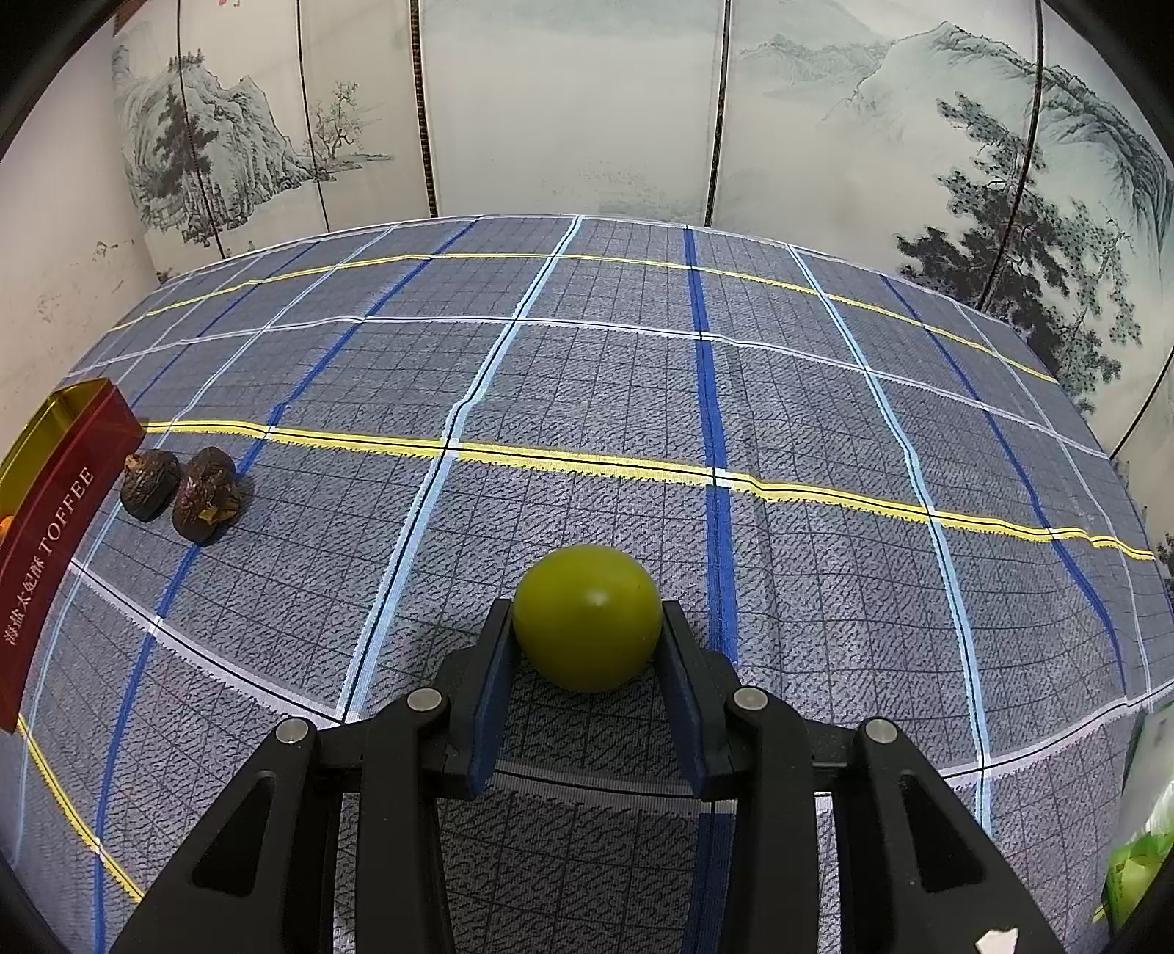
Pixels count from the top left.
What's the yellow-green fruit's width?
around 3.5 centimeters
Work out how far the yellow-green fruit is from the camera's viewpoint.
around 9.4 centimeters
